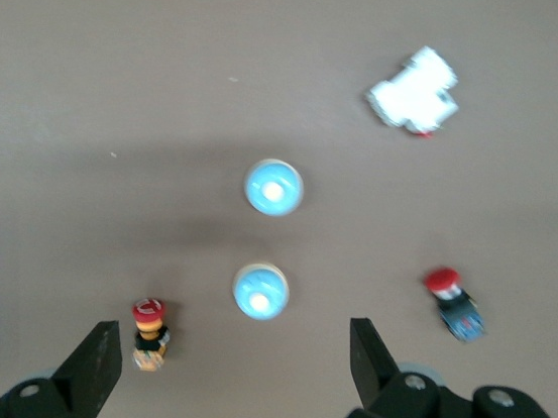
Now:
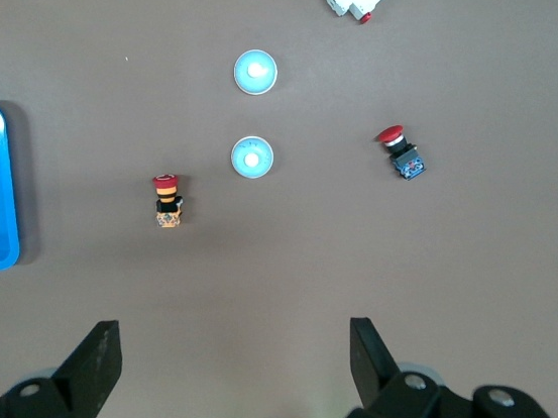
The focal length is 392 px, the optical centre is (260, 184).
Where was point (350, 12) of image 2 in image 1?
[403, 126]
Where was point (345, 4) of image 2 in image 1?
[397, 119]
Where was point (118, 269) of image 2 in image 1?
hidden
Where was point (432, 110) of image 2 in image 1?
[498, 252]
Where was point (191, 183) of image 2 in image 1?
[181, 312]
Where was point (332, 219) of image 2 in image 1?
hidden
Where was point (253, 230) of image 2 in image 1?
[254, 376]
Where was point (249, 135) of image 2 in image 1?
[259, 263]
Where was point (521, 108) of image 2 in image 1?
out of view
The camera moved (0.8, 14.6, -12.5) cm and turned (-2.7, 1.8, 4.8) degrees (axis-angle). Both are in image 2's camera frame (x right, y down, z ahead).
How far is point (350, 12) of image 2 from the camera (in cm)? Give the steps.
Same point in image 1: (403, 126)
Lens distortion: small
With the camera's turn undone = (403, 126) rotated by (2.7, -1.8, -4.8) degrees = (384, 96)
Parallax in y = 96 - 12 = 84 px
Pixels from centre = 96 - 184 = -88 px
Depth = (focal length * move down - pixels from centre * move ahead) / parallax = (392 * 14.6 - (-88) * (-12.5)) / 84 = (5723.2 - 1100) / 84 = 4623.2 / 84 = 55.0 cm
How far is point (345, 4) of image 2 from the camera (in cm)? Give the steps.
Same point in image 1: (397, 119)
Lens distortion: small
With the camera's turn undone = (397, 119) rotated by (2.7, -1.8, -4.8) degrees = (378, 90)
Parallax in y = 90 - 4 = 86 px
Pixels from centre = 90 - 184 = -94 px
Depth = (focal length * move down - pixels from centre * move ahead) / parallax = (392 * 14.6 - (-94) * (-12.5)) / 86 = (5723.2 - 1175) / 86 = 4548.2 / 86 = 52.9 cm
